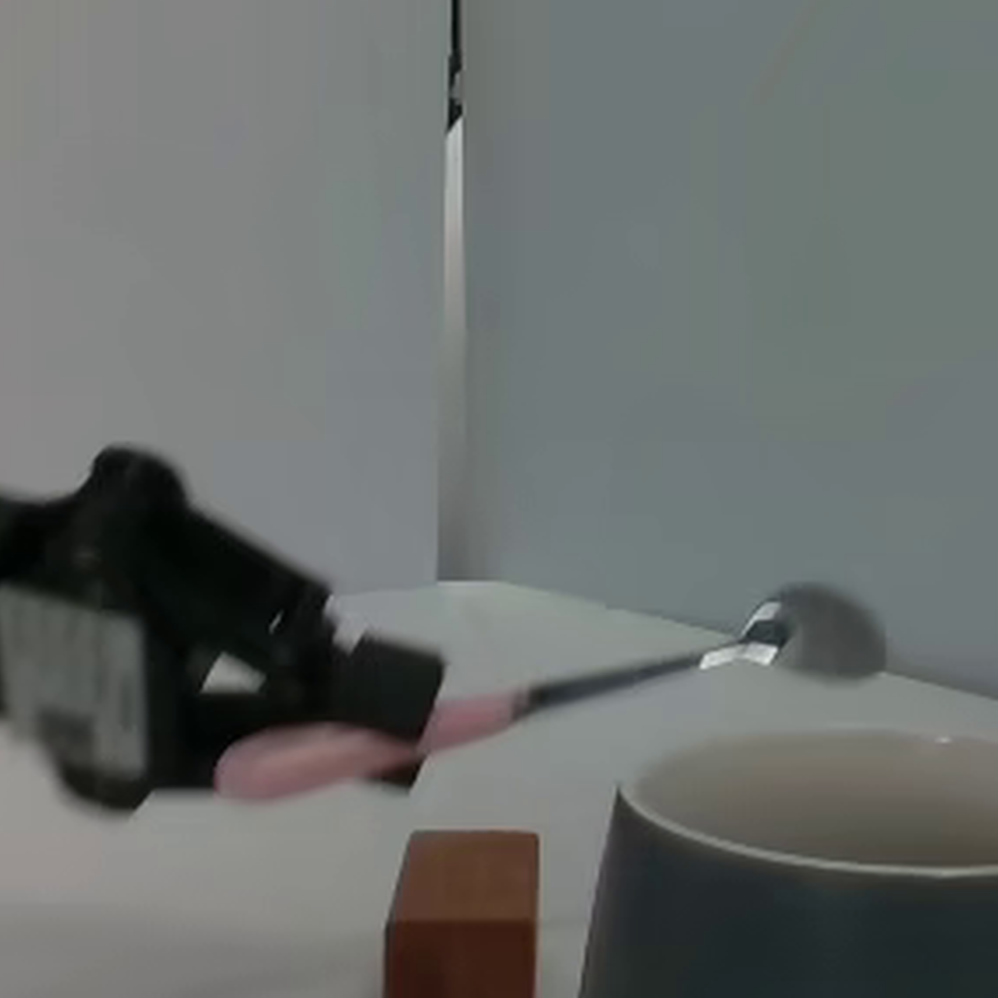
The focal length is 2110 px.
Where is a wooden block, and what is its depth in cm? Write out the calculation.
Pixel: (463, 919)
Opposite edges: (386, 950), (534, 950)
Apparent size = 534 - 386 = 148 px
Physical size ≈ 3.0 cm
Distance from the camera = focal length × physical size / apparent size = 2110 × 3.0 / 148 = 42.8 cm
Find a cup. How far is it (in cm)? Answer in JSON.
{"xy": [845, 922], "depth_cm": 26.4}
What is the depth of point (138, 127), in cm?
89.0
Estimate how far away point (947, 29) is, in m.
0.80
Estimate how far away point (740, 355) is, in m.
0.88
